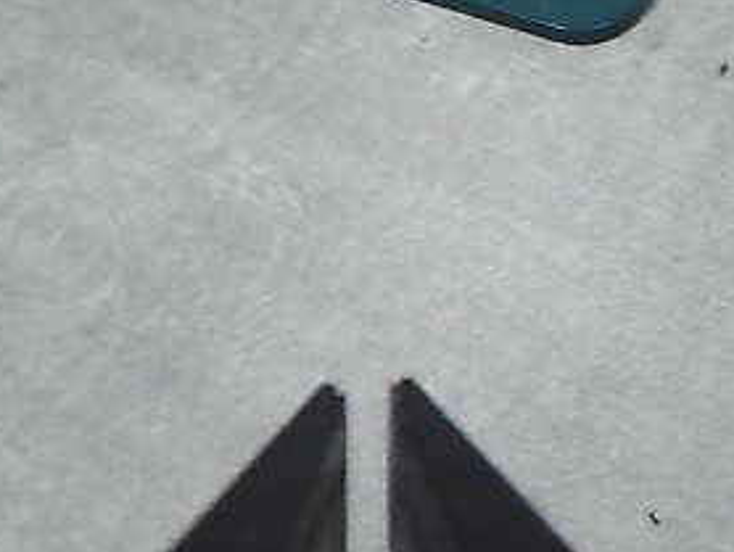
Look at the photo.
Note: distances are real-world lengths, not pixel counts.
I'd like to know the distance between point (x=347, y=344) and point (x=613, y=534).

About 9.7 cm.

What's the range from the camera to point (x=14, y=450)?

About 38.5 cm.

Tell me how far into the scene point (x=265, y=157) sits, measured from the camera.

About 41.3 cm.

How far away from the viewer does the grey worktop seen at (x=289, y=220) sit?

About 40.1 cm.

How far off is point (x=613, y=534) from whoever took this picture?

About 34.4 cm.

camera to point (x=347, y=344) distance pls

About 38.0 cm.

